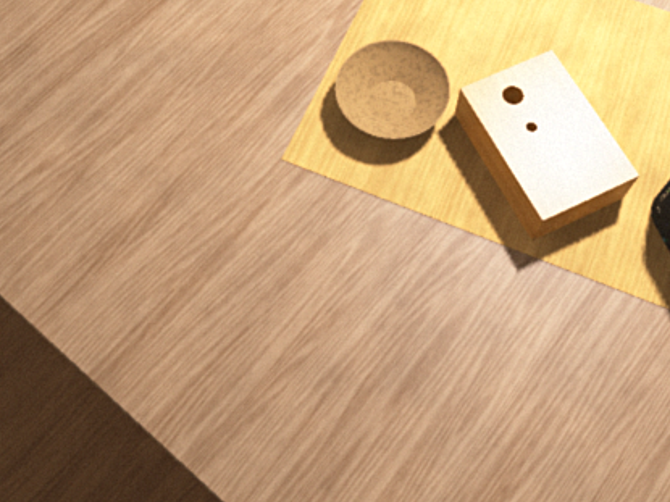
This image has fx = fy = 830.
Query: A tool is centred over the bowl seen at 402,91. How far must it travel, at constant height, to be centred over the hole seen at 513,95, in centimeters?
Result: 11 cm.
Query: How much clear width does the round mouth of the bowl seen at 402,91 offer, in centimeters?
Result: 11 cm.
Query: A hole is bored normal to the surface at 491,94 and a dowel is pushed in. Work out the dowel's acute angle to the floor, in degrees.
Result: 90°.
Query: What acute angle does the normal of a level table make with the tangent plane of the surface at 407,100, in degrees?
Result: 88°.
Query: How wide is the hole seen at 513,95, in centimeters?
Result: 2 cm.
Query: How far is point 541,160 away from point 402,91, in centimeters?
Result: 16 cm.
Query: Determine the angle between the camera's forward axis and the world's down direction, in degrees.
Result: 20°.
